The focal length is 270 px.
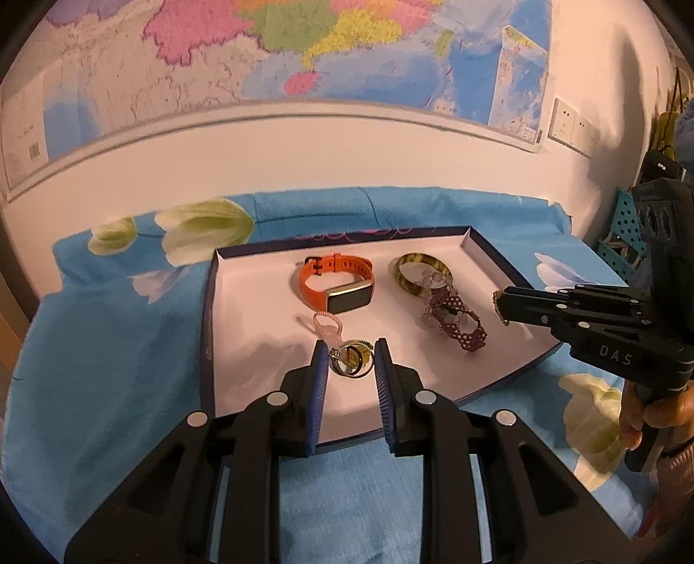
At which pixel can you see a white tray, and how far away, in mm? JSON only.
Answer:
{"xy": [486, 255], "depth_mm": 290}

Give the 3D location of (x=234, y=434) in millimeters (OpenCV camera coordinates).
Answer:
(-35, 47, 66)

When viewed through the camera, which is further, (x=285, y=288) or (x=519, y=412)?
(x=285, y=288)

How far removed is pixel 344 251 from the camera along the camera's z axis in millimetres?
271

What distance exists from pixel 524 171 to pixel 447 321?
15.24 inches

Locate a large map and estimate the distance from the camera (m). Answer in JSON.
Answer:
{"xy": [303, 52], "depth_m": 0.203}

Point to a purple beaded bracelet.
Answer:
[455,325]

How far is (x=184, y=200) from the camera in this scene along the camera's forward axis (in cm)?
26.7

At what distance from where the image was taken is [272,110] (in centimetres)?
24.0

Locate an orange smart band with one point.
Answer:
(335,281)

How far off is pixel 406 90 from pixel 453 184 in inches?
6.50

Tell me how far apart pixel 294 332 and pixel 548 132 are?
1.807 feet

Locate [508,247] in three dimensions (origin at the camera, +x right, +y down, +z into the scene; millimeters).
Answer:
(233, -46, 341)

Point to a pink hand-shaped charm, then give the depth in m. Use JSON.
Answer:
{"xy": [327, 325], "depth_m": 0.210}

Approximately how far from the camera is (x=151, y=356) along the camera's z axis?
16.3 centimetres

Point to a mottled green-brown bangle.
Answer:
[418, 273]

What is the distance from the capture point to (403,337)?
210 millimetres

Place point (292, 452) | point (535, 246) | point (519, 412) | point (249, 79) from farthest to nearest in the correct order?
1. point (535, 246)
2. point (249, 79)
3. point (519, 412)
4. point (292, 452)

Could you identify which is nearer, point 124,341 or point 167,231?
point 124,341

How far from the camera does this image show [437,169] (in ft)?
1.139

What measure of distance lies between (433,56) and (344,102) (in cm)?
13.6

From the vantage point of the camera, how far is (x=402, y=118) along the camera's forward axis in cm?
28.6

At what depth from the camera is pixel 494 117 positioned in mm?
308
